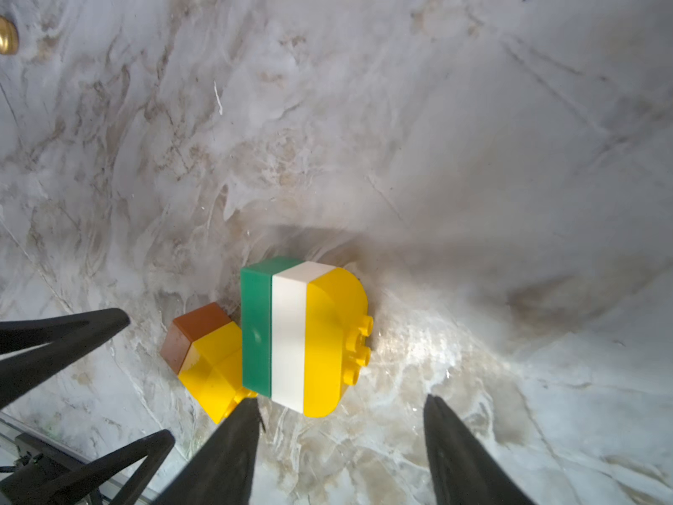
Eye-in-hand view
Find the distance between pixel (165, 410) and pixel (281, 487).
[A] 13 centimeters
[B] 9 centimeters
[A]

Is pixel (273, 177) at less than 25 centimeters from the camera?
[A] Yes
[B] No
[A]

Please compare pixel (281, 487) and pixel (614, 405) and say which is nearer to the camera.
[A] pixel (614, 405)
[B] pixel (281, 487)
[A]

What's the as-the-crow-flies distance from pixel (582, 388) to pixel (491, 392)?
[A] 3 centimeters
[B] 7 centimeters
[A]

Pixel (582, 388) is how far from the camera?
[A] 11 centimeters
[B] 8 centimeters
[A]

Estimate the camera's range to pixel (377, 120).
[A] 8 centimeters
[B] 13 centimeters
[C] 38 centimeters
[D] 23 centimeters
[B]

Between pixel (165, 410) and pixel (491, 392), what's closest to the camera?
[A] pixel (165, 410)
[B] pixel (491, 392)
[B]

